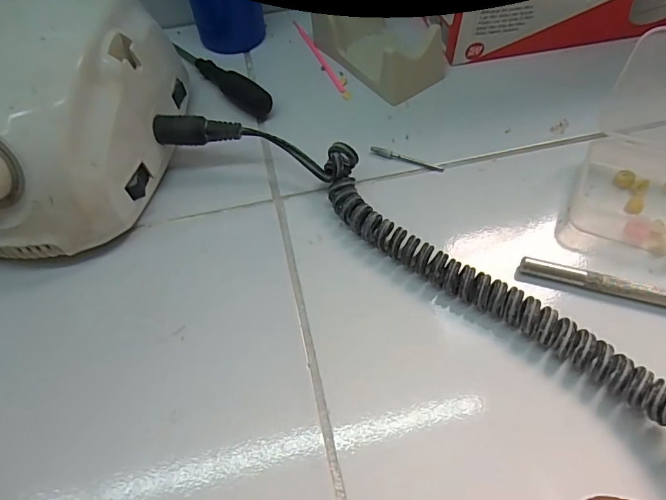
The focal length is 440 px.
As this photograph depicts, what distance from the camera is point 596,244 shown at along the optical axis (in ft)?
0.742

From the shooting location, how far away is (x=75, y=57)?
20.2cm

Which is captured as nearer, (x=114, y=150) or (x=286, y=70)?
(x=114, y=150)

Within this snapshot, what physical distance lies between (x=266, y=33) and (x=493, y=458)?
0.314 meters

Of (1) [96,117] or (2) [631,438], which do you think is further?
(1) [96,117]

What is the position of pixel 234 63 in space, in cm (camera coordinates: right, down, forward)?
(-7.0, -13.3, 31.5)

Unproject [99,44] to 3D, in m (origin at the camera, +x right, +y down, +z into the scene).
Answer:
(-0.111, -0.098, 0.211)

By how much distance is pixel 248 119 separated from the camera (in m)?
0.285

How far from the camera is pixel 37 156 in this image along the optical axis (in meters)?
0.193

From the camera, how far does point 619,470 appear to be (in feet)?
0.559

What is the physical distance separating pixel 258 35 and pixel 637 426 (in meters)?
0.327

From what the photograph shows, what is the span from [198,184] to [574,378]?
222mm

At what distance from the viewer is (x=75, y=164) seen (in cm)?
20.0

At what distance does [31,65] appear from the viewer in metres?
0.195

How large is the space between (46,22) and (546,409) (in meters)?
0.282

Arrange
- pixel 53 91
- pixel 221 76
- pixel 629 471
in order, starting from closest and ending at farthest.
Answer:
pixel 629 471 < pixel 53 91 < pixel 221 76

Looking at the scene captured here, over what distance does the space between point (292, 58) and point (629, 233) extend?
241 millimetres

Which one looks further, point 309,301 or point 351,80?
point 351,80

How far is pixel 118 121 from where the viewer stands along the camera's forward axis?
214 mm

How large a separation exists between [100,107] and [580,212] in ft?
0.809

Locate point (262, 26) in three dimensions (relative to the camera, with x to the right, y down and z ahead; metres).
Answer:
(-0.052, -0.166, 0.329)

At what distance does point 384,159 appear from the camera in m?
0.262

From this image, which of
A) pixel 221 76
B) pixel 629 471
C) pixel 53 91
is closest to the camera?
pixel 629 471
